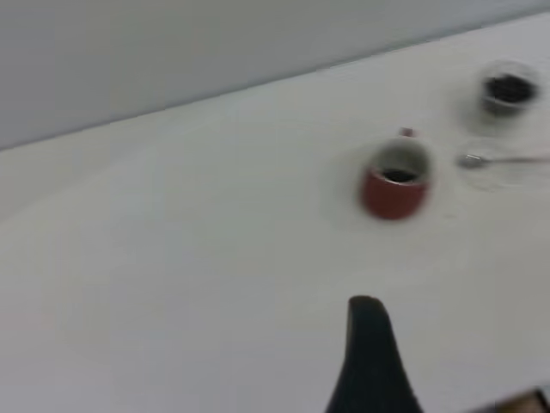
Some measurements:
(1) Compute the norm of the vector from the point at x=430, y=258 to the point at x=100, y=291. (in cm) Number only.
Solution: 42.1
(2) Would the point at x=460, y=273 be more than 50 cm from the camera in this shot? (Y/N)
Solution: Y
(3) Estimate how far from the lens the point at x=430, y=258 is. (in cm) Number only.
Solution: 67.8
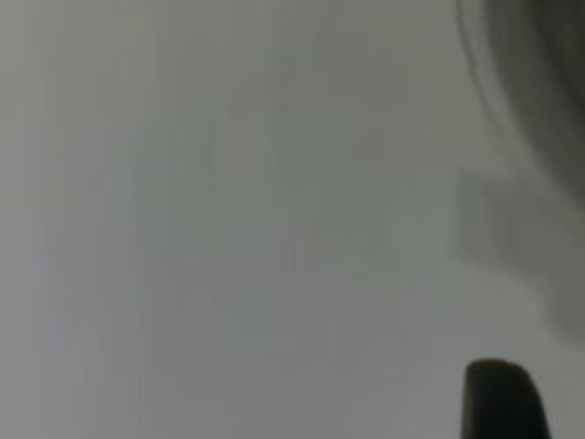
(4) Compute the norm of the vector from the point at x=343, y=372 to the point at x=89, y=172. (in cm) Number only.
Solution: 8.1
(5) Would the point at x=331, y=357 be more than 57 cm from the camera in this shot? (Y/N)
Solution: N
(6) Estimate how far from the lens the point at x=560, y=132 is. (in cm) Number only.
Solution: 19.0
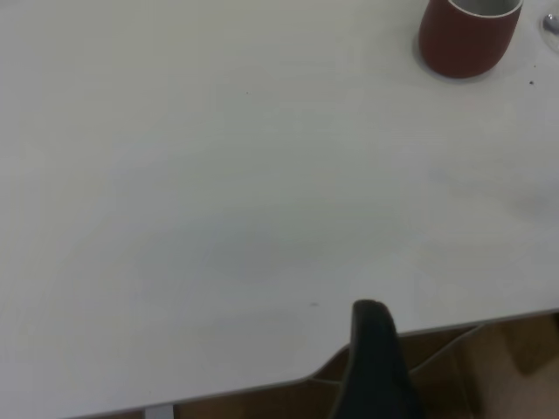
(7) Compute the norm of the vector from the point at x=378, y=51 to the point at x=120, y=302. (in cm) Number only.
Solution: 37.3
(8) Would the point at x=378, y=51 be more than 100 cm from the camera in this shot? (Y/N)
Solution: N
(9) Estimate how far from the lens the point at x=120, y=302 is. (in cm) Number only.
Solution: 46.1
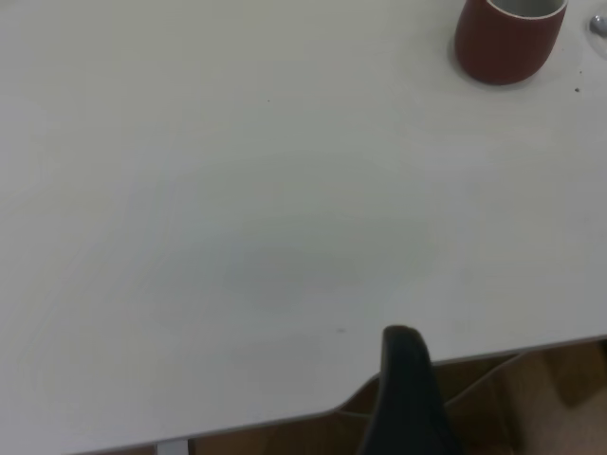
(10) Compute the norm of the vector from the point at x=192, y=83 to the point at x=29, y=193. (in cm) Number only.
Solution: 17.8
(11) Would the point at x=467, y=307 be more than 34 cm from the camera in this shot? (Y/N)
Solution: Y
(12) Estimate how far from the lens the point at x=192, y=83 is. (in cm) Number only.
Solution: 56.4
